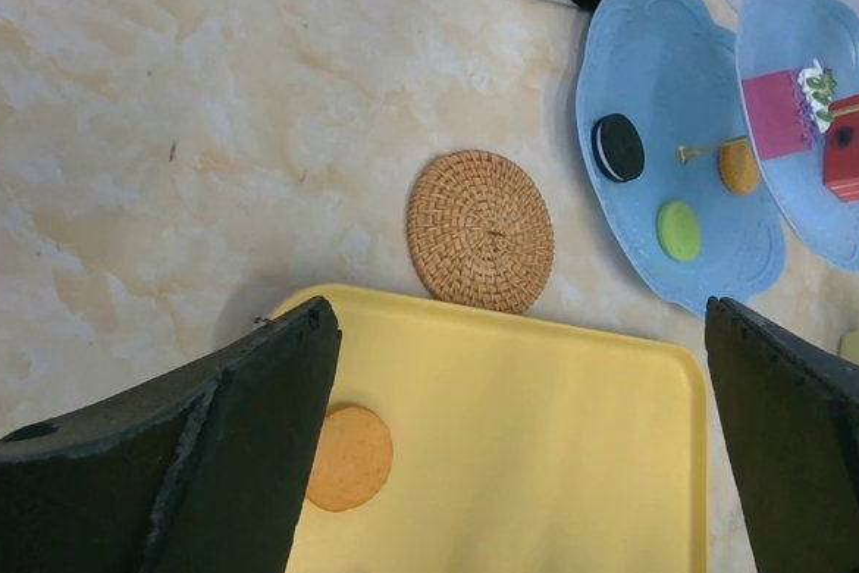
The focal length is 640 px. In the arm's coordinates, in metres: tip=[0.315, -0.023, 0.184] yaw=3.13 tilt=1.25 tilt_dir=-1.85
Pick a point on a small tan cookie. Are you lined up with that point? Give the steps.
Small tan cookie: pixel (736, 163)
Going straight down, the gripper lands at: (277, 357)
Offset right in the image ≈ 0.340 m
Offset up in the image ≈ 0.172 m
Image right, in the arm's axes = (cos(yaw), sin(yaw)) = (cos(3.13), sin(3.13)) = (-1.000, 0.012)
Image up, in the arm's axes = (-sin(yaw), cos(yaw)) = (-0.012, -1.000)
Move = offset right × image right + offset up × image up = 0.340 × (-1.000, 0.012) + 0.172 × (-0.012, -1.000) = (-0.342, -0.168) m
Target = tip + move = (0.315, -0.023) + (-0.342, -0.168) = (-0.027, -0.191) m
Length of the move = √((-0.342)² + (-0.168)²) = 0.381 m
Lined up (within 0.02 m)? 0.381 ≥ 0.02, so no
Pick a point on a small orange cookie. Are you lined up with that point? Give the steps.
Small orange cookie: pixel (351, 466)
Going straight down, the gripper lands at: (277, 357)
Offset right in the image ≈ 0.033 m
Offset up in the image ≈ -0.045 m
Image right, in the arm's axes = (cos(yaw), sin(yaw)) = (cos(3.13), sin(3.13)) = (-1.000, 0.012)
Image up, in the arm's axes = (-sin(yaw), cos(yaw)) = (-0.012, -1.000)
Move = offset right × image right + offset up × image up = 0.033 × (-1.000, 0.012) + (-0.045) × (-0.012, -1.000) = (-0.032, 0.045) m
Target = tip + move = (0.315, -0.023) + (-0.032, 0.045) = (0.283, 0.022) m
Length of the move = √((-0.032)² + 0.045²) = 0.055 m
Lined up (within 0.02 m)? 0.055 ≥ 0.02, so no
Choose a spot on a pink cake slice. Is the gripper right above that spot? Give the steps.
Pink cake slice: pixel (780, 112)
Going straight down, the gripper lands at: (277, 357)
Offset right in the image ≈ 0.218 m
Offset up in the image ≈ 0.139 m
Image right, in the arm's axes = (cos(yaw), sin(yaw)) = (cos(3.13), sin(3.13)) = (-1.000, 0.012)
Image up, in the arm's axes = (-sin(yaw), cos(yaw)) = (-0.012, -1.000)
Move = offset right × image right + offset up × image up = 0.218 × (-1.000, 0.012) + 0.139 × (-0.012, -1.000) = (-0.220, -0.136) m
Target = tip + move = (0.315, -0.023) + (-0.220, -0.136) = (0.095, -0.159) m
Length of the move = √((-0.220)² + (-0.136)²) = 0.259 m
Lined up (within 0.02 m)? 0.259 ≥ 0.02, so no
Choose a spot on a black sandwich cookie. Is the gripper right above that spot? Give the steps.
Black sandwich cookie: pixel (615, 135)
Going straight down, the gripper lands at: (277, 357)
Offset right in the image ≈ 0.204 m
Offset up in the image ≈ 0.158 m
Image right, in the arm's axes = (cos(yaw), sin(yaw)) = (cos(3.13), sin(3.13)) = (-1.000, 0.012)
Image up, in the arm's axes = (-sin(yaw), cos(yaw)) = (-0.012, -1.000)
Move = offset right × image right + offset up × image up = 0.204 × (-1.000, 0.012) + 0.158 × (-0.012, -1.000) = (-0.206, -0.156) m
Target = tip + move = (0.315, -0.023) + (-0.206, -0.156) = (0.109, -0.179) m
Length of the move = √((-0.206)² + (-0.156)²) = 0.258 m
Lined up (within 0.02 m)? 0.258 ≥ 0.02, so no
